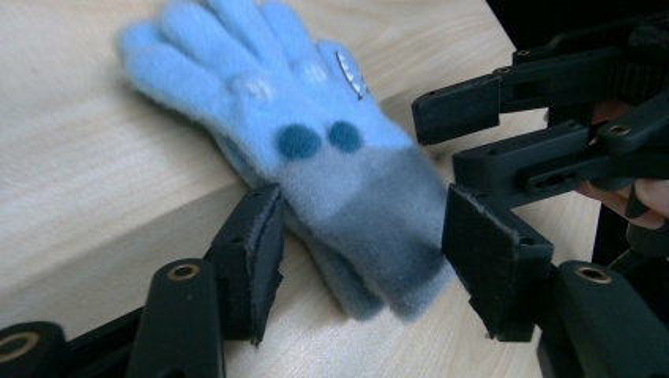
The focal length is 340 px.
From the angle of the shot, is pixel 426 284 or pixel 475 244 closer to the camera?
pixel 475 244

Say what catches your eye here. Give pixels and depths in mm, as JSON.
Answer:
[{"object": "fuzzy light-blue knitted glove", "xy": [316, 148], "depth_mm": 108}]

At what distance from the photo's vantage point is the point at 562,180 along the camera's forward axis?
0.111 m

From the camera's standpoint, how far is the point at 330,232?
104 millimetres

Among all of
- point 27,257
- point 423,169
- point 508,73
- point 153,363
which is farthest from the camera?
point 508,73

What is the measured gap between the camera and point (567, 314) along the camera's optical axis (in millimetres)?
57

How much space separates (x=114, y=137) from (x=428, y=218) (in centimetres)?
10.1

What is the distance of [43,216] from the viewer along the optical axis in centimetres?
8.2

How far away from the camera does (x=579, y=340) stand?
0.172 ft

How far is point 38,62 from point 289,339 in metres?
0.106

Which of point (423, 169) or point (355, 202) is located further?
point (423, 169)

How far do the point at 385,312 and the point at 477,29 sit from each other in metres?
0.281

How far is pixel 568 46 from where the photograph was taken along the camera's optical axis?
0.524 ft

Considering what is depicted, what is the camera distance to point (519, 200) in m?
0.116

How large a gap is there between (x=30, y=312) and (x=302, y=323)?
2.70 inches

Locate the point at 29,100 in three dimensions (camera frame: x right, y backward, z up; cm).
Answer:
(-8.0, -8.9, 2.3)

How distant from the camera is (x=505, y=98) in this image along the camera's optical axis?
159 millimetres

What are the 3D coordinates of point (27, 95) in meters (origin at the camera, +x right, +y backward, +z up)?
(-0.080, -0.089, 0.025)
